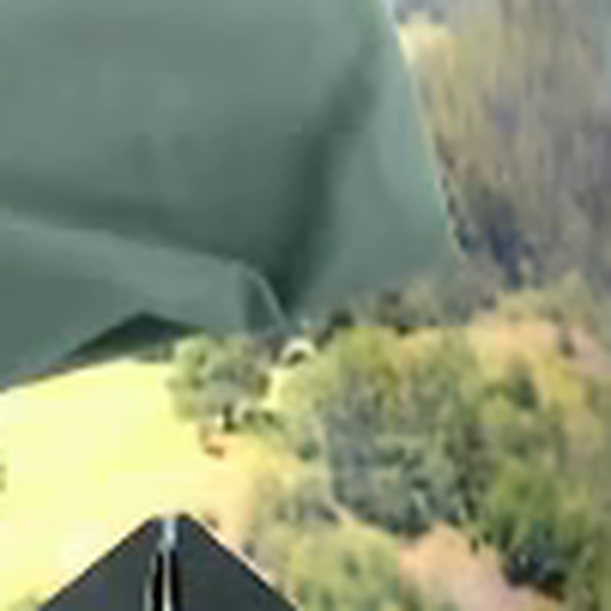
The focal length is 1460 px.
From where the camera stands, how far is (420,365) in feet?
2.009

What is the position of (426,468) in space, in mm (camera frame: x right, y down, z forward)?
(50, 68, 610)

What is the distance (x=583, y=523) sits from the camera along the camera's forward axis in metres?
0.643

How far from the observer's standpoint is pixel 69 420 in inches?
21.33

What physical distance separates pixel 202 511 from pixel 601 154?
0.803 ft

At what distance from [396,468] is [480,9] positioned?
200 millimetres

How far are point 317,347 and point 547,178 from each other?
0.135m

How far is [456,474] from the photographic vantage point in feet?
2.023

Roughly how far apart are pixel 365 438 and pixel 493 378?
6.6 centimetres

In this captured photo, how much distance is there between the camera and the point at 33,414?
21.06 inches

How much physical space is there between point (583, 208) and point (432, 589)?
0.594 feet

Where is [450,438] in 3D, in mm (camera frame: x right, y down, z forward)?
(60, 56, 616)

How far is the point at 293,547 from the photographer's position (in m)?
0.580

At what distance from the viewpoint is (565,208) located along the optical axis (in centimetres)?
65.1

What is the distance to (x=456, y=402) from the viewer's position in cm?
61.9

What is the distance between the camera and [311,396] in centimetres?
58.9

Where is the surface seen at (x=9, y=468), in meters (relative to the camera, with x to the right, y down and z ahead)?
(-0.109, 0.061, 0.530)

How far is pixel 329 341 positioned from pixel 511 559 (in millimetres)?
125
